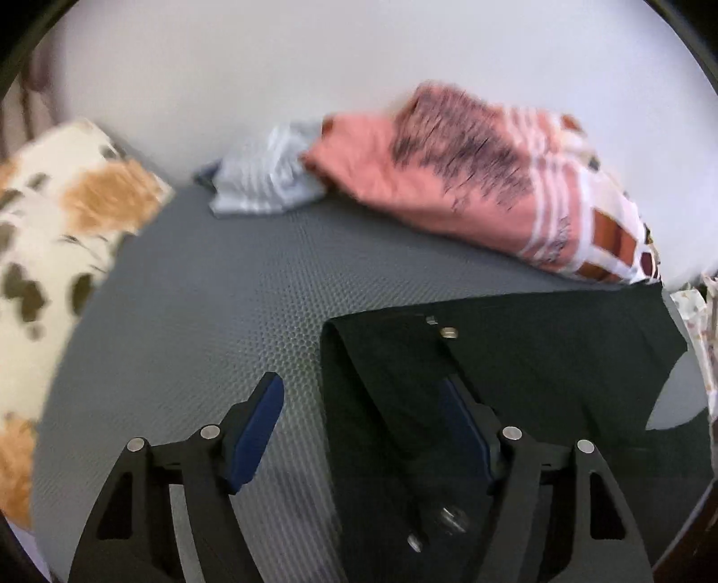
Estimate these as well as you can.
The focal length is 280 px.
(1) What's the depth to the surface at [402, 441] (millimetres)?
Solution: 156
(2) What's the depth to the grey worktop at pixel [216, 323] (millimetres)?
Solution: 214
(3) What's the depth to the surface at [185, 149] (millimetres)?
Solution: 346
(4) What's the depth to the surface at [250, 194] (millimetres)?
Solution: 264
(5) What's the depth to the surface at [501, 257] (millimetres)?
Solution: 319
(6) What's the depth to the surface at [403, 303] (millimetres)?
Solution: 252
